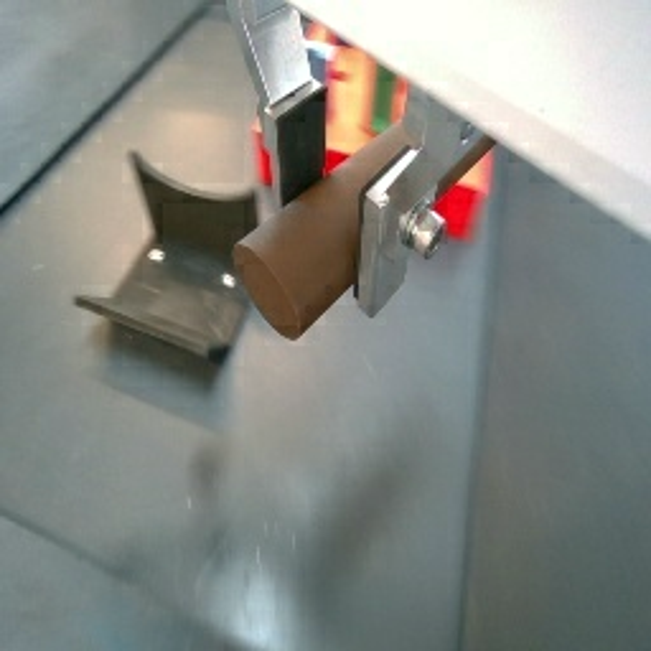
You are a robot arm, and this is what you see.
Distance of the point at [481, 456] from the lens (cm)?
28.6 centimetres
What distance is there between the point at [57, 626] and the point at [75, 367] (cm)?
16.5 centimetres
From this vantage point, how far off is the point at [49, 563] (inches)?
9.5 inches
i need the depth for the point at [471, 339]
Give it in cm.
34.7 centimetres
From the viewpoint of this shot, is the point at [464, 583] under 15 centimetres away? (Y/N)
N
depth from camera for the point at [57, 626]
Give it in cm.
21.0 centimetres
